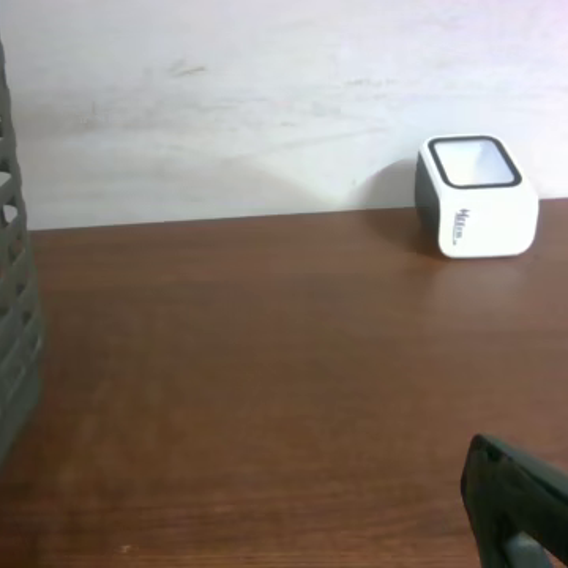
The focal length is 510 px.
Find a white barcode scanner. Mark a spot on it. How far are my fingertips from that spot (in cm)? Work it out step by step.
Where the fingertips would meet: pixel (210, 466), depth: about 9.5 cm
White barcode scanner: pixel (475, 196), depth: about 47.4 cm
Ahead = object depth - fingertip depth = 47.4 - 9.5 = 37.9 cm
Right of the fingertips: about 24.2 cm
Down from the fingertips: about -11.6 cm
Total distance = sqrt(ahead^2 + right^2 + down^2) = sqrt(37.9^2 + 24.2^2 + (-11.6)^2) = 46.4 cm
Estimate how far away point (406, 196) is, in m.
0.617
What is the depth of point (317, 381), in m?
0.365
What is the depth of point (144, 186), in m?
0.620
